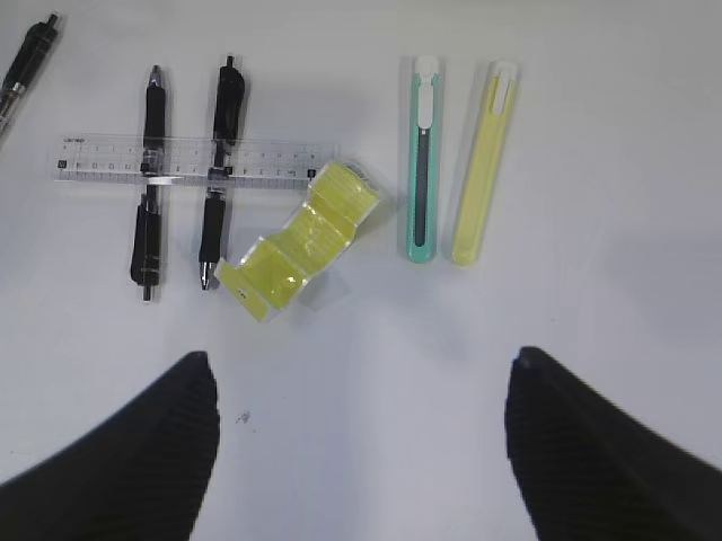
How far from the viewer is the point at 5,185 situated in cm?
34.5

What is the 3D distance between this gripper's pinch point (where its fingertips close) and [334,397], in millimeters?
205

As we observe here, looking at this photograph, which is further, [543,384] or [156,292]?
[156,292]

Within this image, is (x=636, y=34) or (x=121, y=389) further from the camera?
(x=636, y=34)

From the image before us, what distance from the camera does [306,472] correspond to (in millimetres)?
310

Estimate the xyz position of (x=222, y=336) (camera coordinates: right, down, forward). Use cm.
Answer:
(-8.2, 5.1, 32.5)

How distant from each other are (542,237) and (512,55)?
0.12m

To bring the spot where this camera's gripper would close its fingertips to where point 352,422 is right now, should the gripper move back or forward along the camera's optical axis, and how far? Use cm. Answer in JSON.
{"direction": "forward", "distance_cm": 19.3}

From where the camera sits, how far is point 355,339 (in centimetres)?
32.2

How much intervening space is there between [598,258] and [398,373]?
13.4 centimetres

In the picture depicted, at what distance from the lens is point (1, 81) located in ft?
1.17

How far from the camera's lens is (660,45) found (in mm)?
347

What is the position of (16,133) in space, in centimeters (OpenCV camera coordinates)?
(-21.8, -7.3, 35.1)

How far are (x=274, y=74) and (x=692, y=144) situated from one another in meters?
0.26

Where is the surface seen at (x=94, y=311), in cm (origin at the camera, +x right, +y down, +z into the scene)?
(-15.9, 3.7, 33.0)

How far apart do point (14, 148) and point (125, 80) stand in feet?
0.27

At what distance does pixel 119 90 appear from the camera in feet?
1.16

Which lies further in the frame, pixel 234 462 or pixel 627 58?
pixel 627 58

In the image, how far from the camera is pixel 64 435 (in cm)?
31.8

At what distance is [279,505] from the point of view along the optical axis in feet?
1.01

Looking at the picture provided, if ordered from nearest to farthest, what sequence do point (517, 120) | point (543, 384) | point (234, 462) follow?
point (543, 384) → point (234, 462) → point (517, 120)

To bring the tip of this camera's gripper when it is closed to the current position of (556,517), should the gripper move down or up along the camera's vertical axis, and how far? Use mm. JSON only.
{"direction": "down", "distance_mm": 20}

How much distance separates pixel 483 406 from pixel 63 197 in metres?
0.28

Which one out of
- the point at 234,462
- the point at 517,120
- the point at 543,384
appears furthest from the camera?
the point at 517,120

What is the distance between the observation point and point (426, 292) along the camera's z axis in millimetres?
325

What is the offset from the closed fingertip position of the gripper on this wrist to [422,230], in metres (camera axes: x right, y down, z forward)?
(0.036, -0.037, 0.204)

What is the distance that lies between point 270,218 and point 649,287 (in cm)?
22.5
